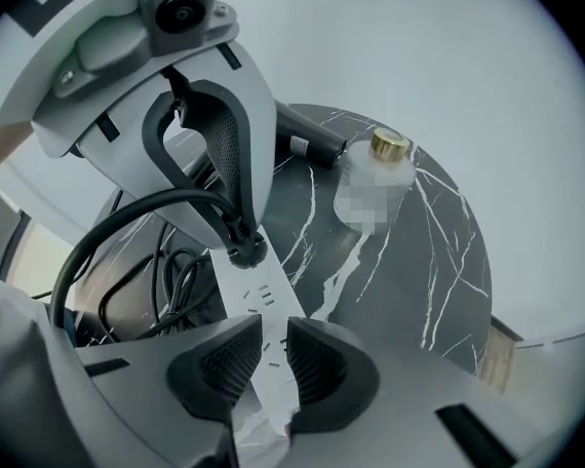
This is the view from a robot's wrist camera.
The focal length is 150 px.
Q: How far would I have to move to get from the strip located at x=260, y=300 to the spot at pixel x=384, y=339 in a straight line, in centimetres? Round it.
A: 12 cm
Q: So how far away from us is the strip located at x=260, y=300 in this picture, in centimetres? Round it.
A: 12 cm
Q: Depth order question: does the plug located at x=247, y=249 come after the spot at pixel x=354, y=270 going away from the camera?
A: no
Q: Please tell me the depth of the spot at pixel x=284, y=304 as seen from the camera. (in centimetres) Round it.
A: 12 cm
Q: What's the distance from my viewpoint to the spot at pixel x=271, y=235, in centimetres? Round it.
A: 17 cm
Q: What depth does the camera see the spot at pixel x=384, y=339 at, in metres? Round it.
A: 0.11 m
